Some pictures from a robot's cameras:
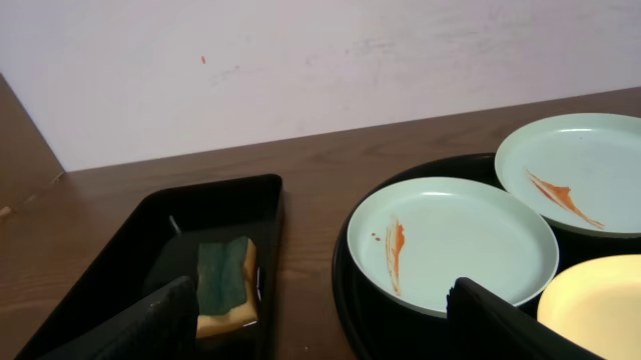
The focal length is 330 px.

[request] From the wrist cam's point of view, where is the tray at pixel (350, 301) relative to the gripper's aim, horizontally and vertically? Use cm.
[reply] 2.5 cm right, 14.6 cm down
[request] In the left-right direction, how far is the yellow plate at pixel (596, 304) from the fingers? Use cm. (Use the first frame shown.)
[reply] 20.5 cm right
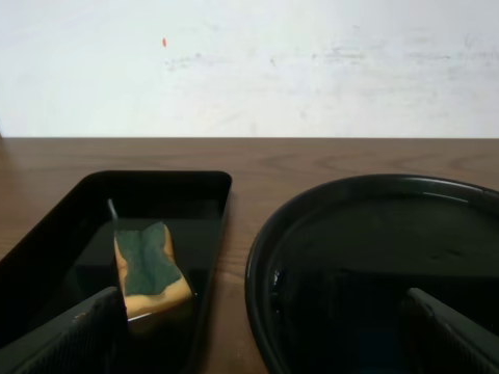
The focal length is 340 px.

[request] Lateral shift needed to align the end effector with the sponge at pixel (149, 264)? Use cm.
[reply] 10.0 cm left
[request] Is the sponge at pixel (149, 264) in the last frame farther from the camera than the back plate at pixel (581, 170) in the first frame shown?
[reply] no
